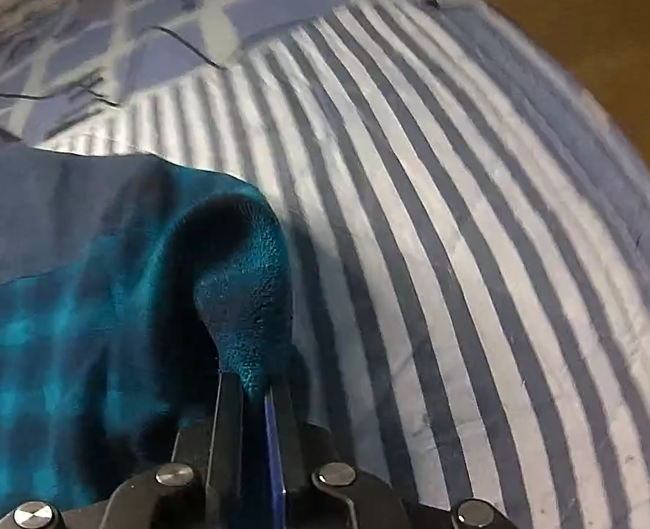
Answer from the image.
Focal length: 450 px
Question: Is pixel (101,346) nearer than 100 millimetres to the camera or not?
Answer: No.

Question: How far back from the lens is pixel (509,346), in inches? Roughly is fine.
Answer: 8 inches.

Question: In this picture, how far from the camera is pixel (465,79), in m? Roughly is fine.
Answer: 0.30 metres.

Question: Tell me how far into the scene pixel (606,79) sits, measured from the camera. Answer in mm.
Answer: 719 millimetres.

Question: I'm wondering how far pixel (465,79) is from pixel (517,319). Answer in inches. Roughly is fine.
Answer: 7 inches.

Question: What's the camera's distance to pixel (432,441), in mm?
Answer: 187 millimetres.

